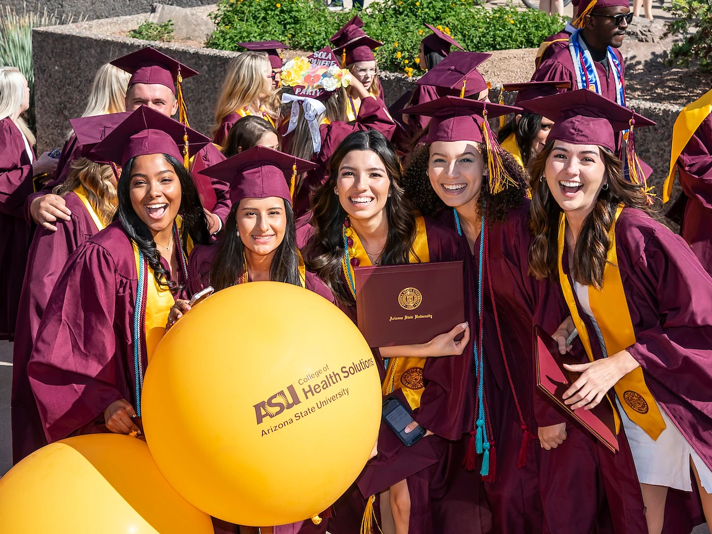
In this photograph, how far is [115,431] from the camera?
2975mm

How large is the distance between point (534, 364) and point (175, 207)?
167 centimetres

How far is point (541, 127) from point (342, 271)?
6.05 feet

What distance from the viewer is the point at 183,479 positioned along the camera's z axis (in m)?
2.35

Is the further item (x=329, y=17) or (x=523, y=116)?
(x=329, y=17)

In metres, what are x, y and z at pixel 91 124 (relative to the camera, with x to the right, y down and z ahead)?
(-1.29, -0.70, 3.62)

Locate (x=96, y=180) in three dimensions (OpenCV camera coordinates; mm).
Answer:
(-1387, -465, 3969)

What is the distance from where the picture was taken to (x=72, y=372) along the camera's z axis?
3008mm

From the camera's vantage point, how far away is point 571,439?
130 inches

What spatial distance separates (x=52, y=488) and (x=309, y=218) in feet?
6.68

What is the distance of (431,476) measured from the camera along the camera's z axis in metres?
3.65

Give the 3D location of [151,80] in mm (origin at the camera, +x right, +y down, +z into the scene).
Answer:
(-1191, -1084, 4311)

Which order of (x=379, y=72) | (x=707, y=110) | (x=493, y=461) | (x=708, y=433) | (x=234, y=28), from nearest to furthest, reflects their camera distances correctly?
1. (x=708, y=433)
2. (x=493, y=461)
3. (x=707, y=110)
4. (x=379, y=72)
5. (x=234, y=28)

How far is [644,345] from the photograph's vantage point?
2860 millimetres

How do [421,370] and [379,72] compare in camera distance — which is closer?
[421,370]

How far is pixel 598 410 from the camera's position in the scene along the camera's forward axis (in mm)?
2994

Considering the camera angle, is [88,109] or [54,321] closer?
[54,321]

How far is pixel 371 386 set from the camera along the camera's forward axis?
2.54 m

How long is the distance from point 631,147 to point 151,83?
2.67 m

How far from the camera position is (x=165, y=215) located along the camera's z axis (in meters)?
3.20

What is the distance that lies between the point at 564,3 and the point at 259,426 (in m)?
11.8

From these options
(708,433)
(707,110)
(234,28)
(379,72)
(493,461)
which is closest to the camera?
(708,433)

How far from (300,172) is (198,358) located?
6.08 feet
